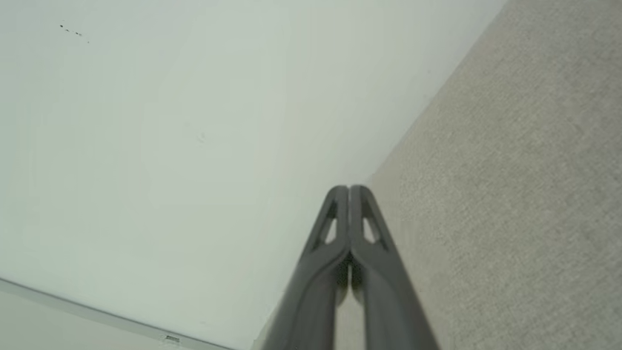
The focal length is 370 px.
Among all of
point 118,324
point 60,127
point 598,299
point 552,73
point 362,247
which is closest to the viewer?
point 362,247

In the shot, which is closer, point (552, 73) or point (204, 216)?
point (552, 73)

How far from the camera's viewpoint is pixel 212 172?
75.1 cm

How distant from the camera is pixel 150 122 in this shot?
2.301ft

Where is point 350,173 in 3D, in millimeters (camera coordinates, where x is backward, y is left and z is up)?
(-701, -76, 6)

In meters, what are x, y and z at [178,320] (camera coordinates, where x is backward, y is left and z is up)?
(-1.092, 0.388, -0.425)

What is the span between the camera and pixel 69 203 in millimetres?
859

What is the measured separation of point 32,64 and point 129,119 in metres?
0.177

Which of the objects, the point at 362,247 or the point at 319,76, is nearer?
the point at 362,247

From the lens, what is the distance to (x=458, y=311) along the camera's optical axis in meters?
0.221

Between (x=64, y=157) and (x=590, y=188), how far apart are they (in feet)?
2.916

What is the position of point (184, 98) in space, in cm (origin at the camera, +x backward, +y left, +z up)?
(-66.0, 22.3, 13.7)

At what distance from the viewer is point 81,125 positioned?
2.383 ft

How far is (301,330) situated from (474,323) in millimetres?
183

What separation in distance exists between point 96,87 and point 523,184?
70.6cm

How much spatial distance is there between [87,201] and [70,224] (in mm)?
106

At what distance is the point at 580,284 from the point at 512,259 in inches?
1.67

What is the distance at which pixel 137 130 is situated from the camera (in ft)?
2.354

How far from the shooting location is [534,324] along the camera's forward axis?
0.170 m

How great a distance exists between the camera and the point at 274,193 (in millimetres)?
759

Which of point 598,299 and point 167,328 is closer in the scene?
point 598,299

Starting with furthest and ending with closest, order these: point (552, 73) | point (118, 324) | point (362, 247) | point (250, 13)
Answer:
point (118, 324)
point (250, 13)
point (552, 73)
point (362, 247)

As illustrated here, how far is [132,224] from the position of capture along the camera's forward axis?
873 millimetres
